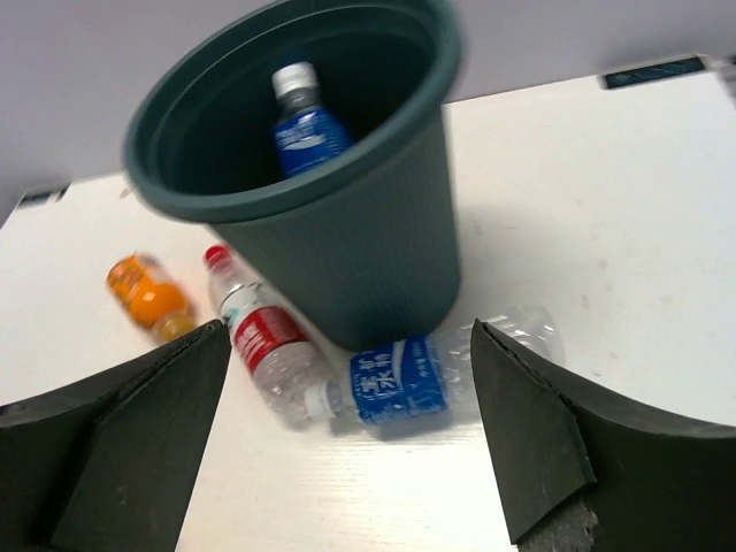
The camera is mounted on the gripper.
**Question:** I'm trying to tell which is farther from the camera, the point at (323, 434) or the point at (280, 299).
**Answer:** the point at (280, 299)

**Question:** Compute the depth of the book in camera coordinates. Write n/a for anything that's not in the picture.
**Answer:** n/a

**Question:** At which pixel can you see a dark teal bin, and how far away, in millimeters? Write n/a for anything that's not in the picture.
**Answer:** (358, 254), 292 mm

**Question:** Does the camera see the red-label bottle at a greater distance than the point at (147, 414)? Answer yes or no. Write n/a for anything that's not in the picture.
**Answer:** yes

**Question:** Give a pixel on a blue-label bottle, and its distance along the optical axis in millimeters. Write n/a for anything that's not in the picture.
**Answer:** (397, 383), 346 mm

